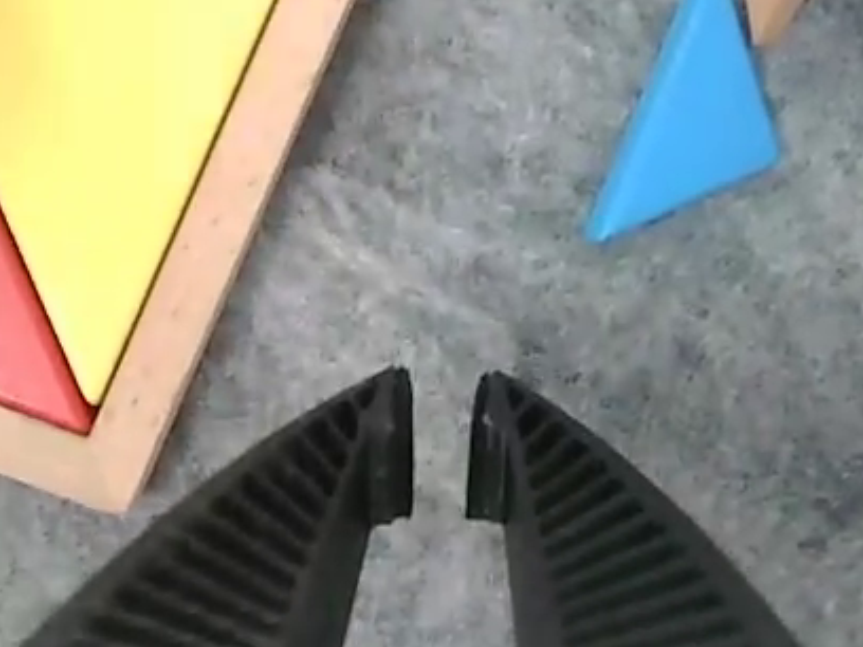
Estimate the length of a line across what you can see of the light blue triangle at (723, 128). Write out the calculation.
Physical size ≈ 2.4 cm
Opposite edges: (641, 94), (778, 151)
Apparent size = sqrt((778 - 641)^2 + (151 - 94)^2) = 148 px
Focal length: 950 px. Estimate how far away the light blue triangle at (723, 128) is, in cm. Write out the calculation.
Depth = focal length * physical size / apparent size = 950 * 2.4 / 148 = 15.4 cm
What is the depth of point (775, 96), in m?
0.16
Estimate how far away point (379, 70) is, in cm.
15.7
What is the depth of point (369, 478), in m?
0.12
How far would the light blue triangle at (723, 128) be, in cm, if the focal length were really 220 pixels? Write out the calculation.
Depth = focal length * physical size / apparent size = 220 * 2.4 / 148 = 3.6 cm
